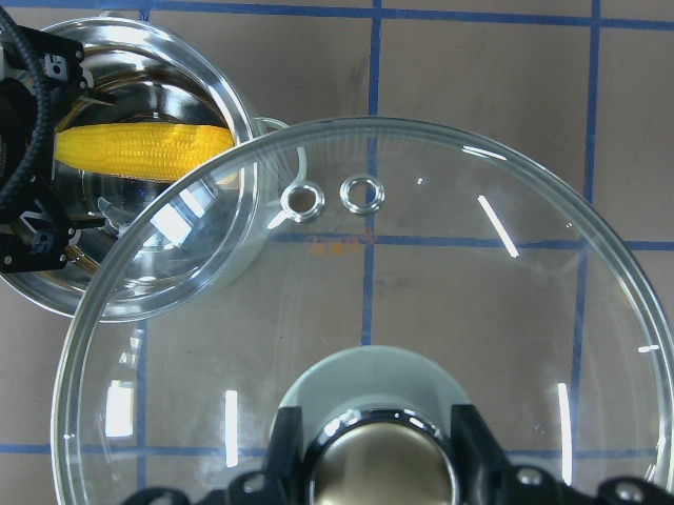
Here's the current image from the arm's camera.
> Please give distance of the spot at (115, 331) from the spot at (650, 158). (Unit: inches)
About 21.7 in.
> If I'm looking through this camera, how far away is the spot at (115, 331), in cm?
About 20.3 cm.
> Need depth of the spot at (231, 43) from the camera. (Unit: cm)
About 50.5 cm.
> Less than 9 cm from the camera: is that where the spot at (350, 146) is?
No.
